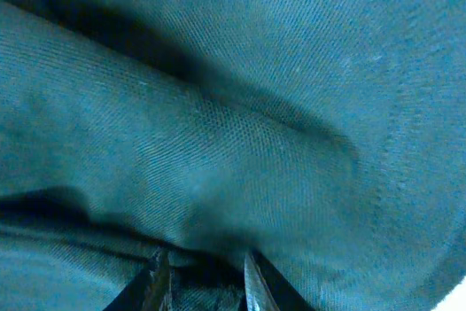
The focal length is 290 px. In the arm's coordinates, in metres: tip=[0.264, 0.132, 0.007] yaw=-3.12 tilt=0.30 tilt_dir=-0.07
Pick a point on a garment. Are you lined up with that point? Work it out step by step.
Garment: pixel (275, 128)
Spot straight below the gripper: (218, 253)
Gap right in the image ~ 0.015 m
Gap up in the image ~ 0.046 m
Image right, in the arm's axes = (cos(yaw), sin(yaw)) = (cos(-3.12), sin(-3.12)) = (-1.000, -0.022)
Image up, in the arm's axes = (-sin(yaw), cos(yaw)) = (0.022, -1.000)
Move = gap right * image right + gap up * image up = 0.015 * (-1.000, -0.022) + 0.046 * (0.022, -1.000) = (-0.014, -0.046) m
Goal = tip + move = (0.264, 0.132) + (-0.014, -0.046) = (0.250, 0.086) m
Length of the move = sqrt((-0.014)**2 + (-0.046)**2) = 0.048 m
Lined up (within 0.02 m)? 0.048 >= 0.02, so no
